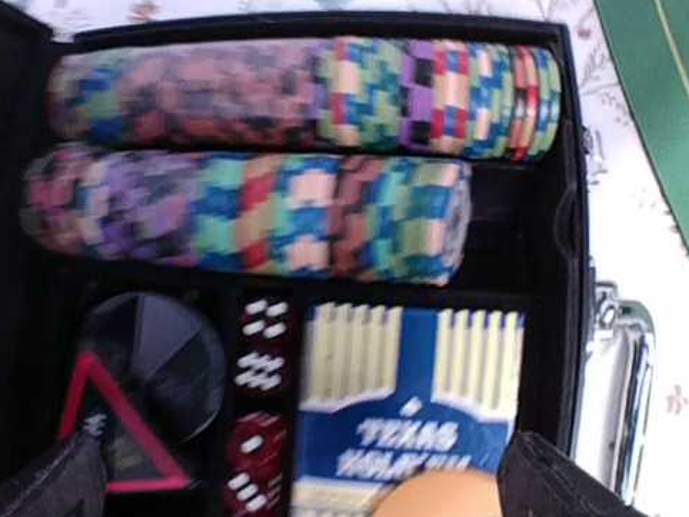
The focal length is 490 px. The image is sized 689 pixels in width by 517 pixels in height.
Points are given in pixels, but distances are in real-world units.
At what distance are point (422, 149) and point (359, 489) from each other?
109 mm

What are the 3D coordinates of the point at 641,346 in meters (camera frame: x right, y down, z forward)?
(0.109, 0.034, 0.155)

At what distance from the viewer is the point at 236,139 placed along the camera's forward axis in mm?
156

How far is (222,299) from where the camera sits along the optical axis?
15.9cm

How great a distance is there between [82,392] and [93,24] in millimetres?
181

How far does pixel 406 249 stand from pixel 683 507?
0.536 ft

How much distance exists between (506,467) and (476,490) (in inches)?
1.83

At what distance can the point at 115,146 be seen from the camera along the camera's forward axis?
6.39 inches

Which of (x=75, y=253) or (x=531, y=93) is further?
(x=75, y=253)

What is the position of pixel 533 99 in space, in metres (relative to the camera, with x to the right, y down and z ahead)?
(0.058, -0.047, 0.135)

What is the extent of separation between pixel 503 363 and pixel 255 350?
0.08m

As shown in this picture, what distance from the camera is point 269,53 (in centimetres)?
14.4

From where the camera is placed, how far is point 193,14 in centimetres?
20.1

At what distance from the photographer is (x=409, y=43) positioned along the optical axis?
5.62 inches

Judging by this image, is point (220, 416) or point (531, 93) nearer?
point (531, 93)

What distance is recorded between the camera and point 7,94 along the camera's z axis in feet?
0.52

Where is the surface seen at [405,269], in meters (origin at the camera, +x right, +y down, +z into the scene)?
(0.018, 0.003, 0.142)

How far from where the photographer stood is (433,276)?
0.474 ft

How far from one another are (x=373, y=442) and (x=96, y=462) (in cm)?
8.0

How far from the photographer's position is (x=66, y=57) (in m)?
0.16
